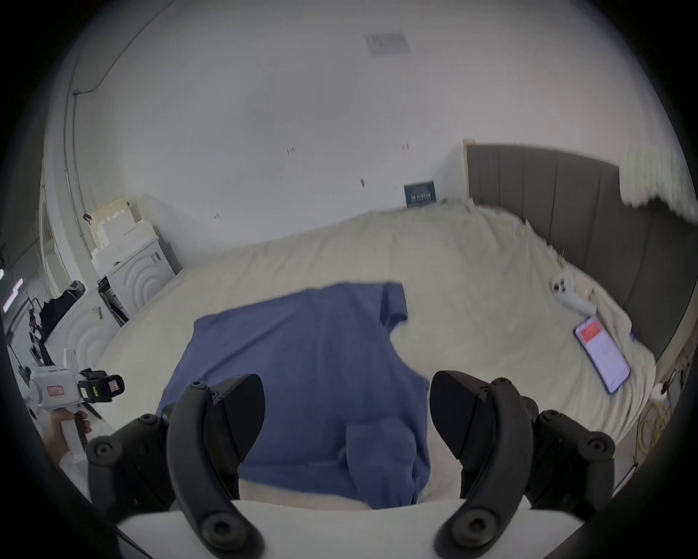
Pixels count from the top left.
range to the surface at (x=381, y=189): 1086 mm
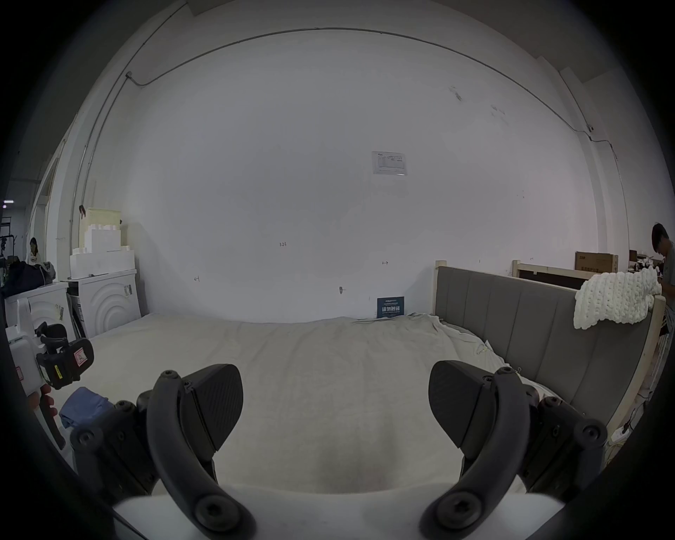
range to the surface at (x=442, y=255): 1219 mm
